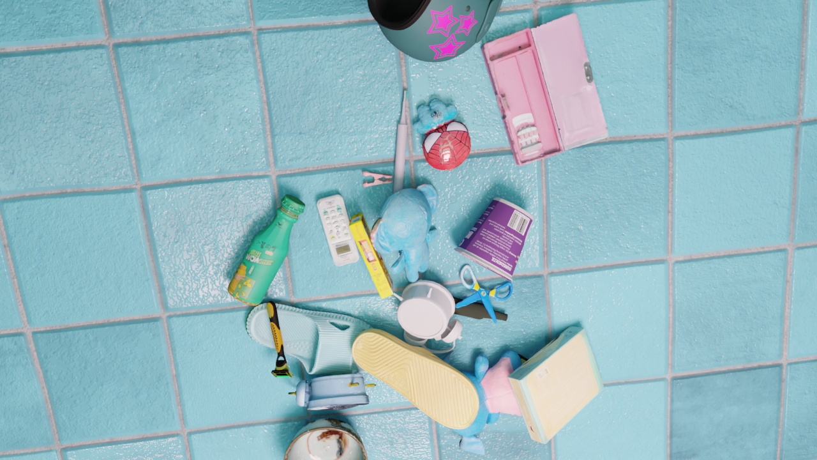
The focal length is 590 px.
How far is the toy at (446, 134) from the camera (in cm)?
105.6
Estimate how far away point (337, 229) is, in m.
1.086
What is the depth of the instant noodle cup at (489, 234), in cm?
108.6
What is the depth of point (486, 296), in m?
1.127
